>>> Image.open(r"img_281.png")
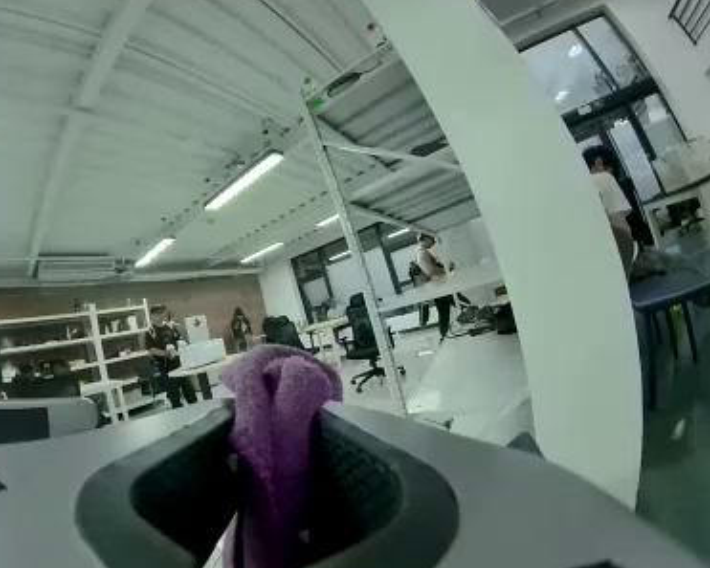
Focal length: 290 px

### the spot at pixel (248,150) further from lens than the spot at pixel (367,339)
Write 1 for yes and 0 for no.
0

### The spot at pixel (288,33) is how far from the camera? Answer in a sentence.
Its depth is about 5.0 feet.

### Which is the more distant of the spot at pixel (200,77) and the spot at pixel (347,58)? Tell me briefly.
the spot at pixel (347,58)

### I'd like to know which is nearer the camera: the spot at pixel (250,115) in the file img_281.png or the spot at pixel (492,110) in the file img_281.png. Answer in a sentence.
That would be the spot at pixel (492,110) in the file img_281.png.

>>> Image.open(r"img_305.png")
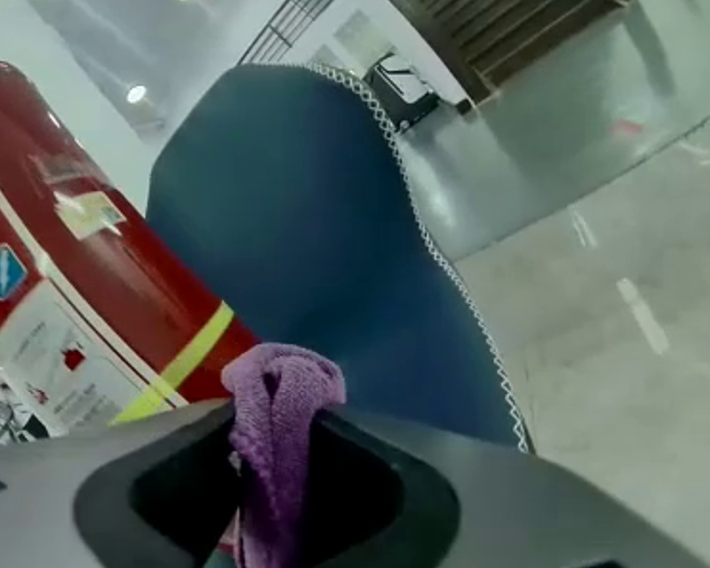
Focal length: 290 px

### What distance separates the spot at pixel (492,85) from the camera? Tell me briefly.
Looks like 5.6 feet.

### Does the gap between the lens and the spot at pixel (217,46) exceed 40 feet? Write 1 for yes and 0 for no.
0

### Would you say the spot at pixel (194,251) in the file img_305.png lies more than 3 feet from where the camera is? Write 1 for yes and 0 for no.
0

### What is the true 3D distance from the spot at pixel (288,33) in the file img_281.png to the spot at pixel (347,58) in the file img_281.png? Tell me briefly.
roughly 1.9 feet

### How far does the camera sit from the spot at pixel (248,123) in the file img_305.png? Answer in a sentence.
It's roughly 1.0 feet from the lens.

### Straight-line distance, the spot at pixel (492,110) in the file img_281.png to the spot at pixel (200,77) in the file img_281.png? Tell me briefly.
Roughly 6.7 feet in a straight line.

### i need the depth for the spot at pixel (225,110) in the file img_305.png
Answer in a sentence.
Its depth is about 1.0 feet.

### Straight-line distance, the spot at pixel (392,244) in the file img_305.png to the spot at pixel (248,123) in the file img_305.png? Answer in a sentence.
My estimate is 0.8 feet.

